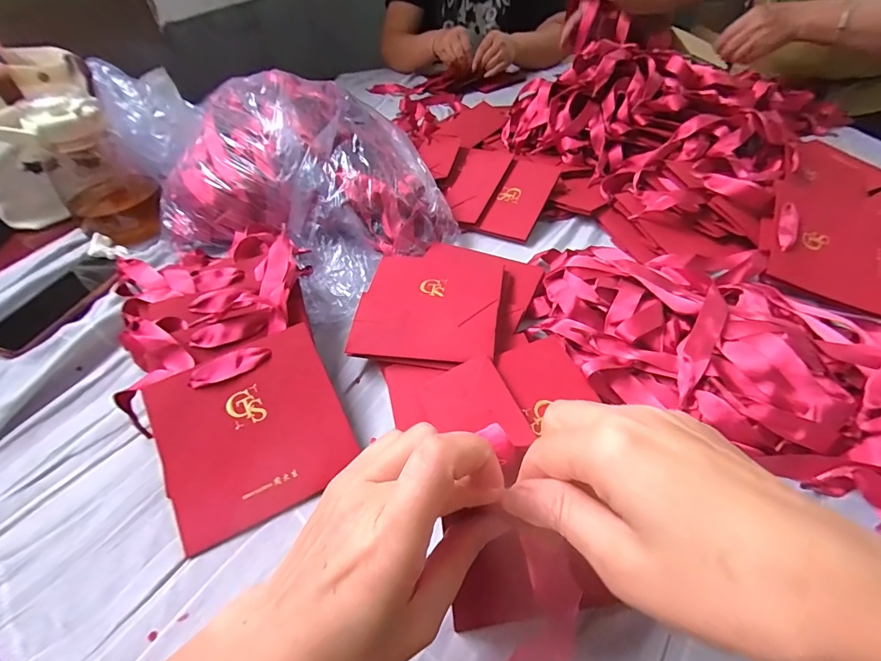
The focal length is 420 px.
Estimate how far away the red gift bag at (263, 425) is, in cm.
33.9
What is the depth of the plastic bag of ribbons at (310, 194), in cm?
54.3
